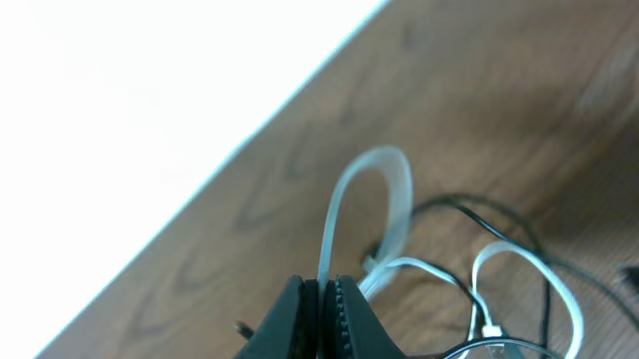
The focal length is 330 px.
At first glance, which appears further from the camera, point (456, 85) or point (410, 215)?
point (456, 85)

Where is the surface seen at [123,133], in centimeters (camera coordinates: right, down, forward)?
(-22.4, -5.3, 36.3)

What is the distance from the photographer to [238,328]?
358 millimetres

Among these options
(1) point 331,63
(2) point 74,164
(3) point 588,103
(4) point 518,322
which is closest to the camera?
(4) point 518,322

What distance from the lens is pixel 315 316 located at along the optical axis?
0.086 metres

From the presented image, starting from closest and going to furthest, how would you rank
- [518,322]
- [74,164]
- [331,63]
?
[518,322], [74,164], [331,63]

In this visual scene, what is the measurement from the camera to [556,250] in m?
0.278

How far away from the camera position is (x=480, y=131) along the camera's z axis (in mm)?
345

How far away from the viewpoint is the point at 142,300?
423 millimetres

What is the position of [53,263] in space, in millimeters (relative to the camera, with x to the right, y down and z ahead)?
(-334, 105, 399)

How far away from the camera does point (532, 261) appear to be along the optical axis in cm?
28.1

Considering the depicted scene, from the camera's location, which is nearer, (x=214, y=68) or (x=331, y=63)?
(x=214, y=68)

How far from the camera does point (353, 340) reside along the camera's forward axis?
63 millimetres

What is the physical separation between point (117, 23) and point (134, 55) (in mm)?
32

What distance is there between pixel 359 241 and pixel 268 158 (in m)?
0.176

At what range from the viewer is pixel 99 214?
0.399 metres

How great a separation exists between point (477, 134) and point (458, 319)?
18.8 cm

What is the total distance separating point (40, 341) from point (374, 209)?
507 mm

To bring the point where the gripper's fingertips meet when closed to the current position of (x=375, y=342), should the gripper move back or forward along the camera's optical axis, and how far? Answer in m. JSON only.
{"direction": "back", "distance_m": 0.033}

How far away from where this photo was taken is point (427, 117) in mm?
375

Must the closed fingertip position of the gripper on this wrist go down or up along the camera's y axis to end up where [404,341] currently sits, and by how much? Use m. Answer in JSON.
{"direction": "down", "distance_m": 0.113}

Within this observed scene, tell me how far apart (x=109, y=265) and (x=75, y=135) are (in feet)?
0.692

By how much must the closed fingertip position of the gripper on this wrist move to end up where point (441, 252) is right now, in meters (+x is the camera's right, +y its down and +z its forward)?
(0.116, 0.037, 0.216)

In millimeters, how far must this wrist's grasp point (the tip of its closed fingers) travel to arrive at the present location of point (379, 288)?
243

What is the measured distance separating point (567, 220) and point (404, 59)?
0.261 m

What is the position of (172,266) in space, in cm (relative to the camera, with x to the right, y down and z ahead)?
(-19.8, 11.5, 42.8)

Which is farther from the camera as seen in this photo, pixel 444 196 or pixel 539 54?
pixel 539 54
